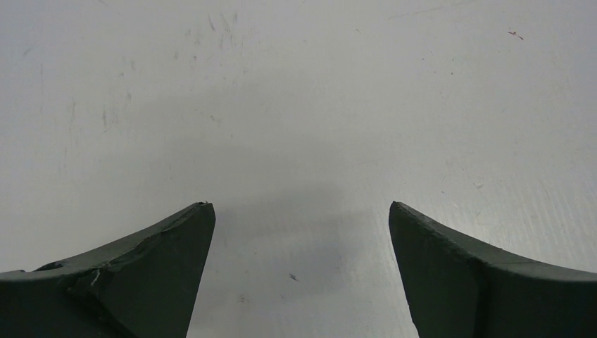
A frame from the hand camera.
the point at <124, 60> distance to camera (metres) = 0.26
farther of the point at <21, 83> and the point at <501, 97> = point at <21, 83>
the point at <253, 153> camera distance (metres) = 0.22
